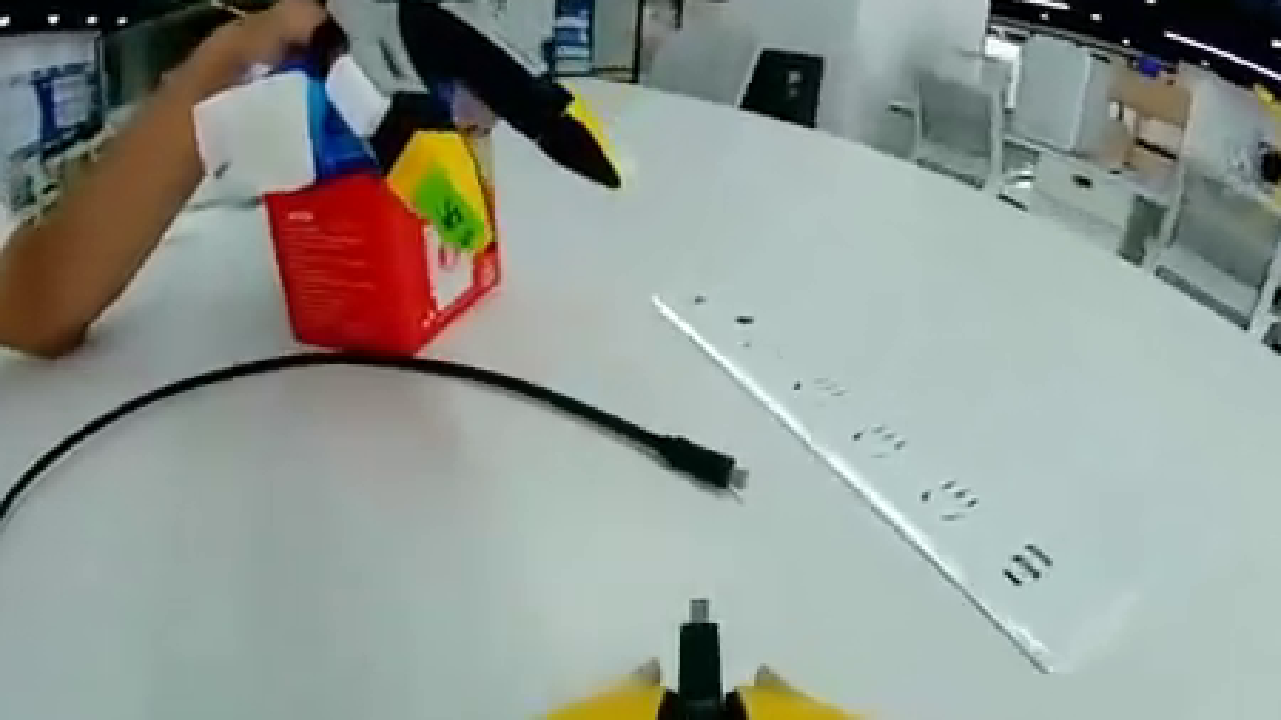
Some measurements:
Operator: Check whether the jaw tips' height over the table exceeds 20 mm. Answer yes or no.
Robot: yes
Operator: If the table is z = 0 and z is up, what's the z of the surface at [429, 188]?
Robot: 96 mm
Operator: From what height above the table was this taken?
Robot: 148 mm
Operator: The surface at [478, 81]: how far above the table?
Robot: 125 mm
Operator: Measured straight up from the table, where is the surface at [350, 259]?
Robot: 51 mm
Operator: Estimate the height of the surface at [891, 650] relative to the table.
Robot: 0 mm
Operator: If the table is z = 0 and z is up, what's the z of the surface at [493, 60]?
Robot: 135 mm
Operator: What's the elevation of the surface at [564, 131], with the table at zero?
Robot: 100 mm
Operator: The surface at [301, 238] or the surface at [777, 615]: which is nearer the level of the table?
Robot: the surface at [777, 615]
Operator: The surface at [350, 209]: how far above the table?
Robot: 76 mm
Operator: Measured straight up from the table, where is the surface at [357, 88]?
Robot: 132 mm
